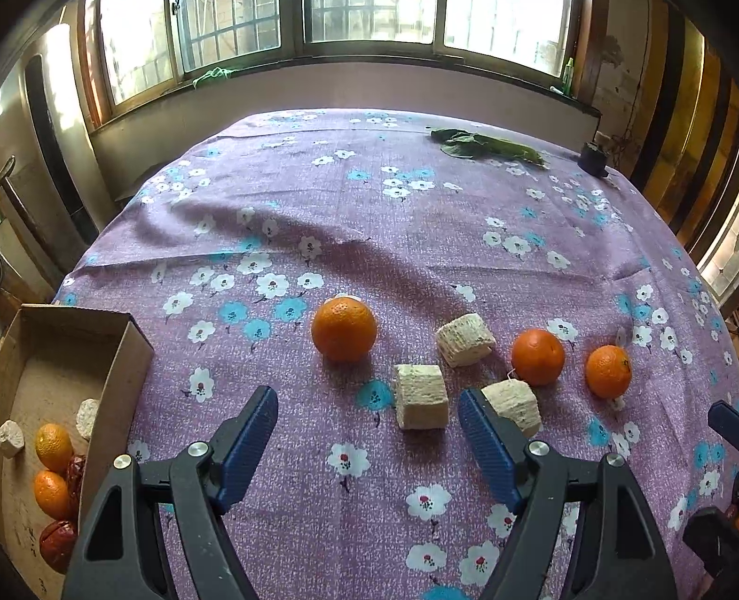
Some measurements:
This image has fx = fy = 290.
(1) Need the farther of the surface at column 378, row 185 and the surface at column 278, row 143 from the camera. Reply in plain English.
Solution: That would be the surface at column 278, row 143.
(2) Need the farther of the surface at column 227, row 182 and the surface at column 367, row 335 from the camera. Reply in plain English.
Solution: That would be the surface at column 227, row 182.
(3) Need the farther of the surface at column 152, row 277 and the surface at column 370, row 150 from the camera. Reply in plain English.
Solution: That would be the surface at column 370, row 150.
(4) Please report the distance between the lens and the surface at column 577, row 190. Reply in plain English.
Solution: 33.8 cm or so.
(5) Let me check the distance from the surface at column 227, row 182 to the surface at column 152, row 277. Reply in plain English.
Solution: Looks like 16.5 cm.
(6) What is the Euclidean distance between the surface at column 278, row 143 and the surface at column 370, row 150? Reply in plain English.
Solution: Somewhere around 15.3 cm.
